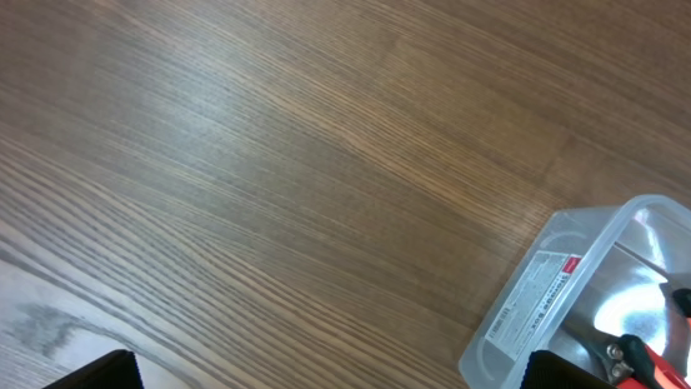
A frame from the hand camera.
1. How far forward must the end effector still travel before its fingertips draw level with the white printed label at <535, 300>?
about 15.5 centimetres
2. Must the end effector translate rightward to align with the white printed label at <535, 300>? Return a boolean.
true
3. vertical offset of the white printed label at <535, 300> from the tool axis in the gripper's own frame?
down 9.5 centimetres
